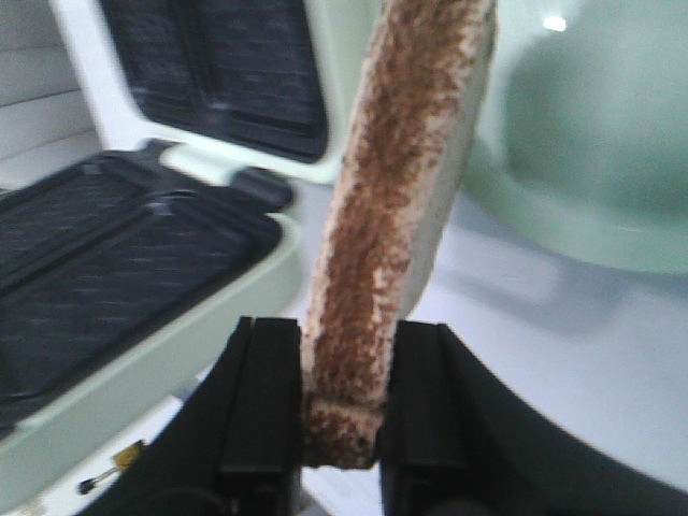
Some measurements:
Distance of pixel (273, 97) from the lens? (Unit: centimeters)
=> 24.3 cm.
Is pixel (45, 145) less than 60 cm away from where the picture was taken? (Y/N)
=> N.
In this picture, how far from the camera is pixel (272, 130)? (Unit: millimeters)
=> 256 mm.
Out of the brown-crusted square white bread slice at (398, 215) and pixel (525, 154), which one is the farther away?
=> Pixel (525, 154).
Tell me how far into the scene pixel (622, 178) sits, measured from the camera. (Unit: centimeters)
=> 18.9 cm.
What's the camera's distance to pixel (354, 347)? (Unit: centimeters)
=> 9.2 cm.
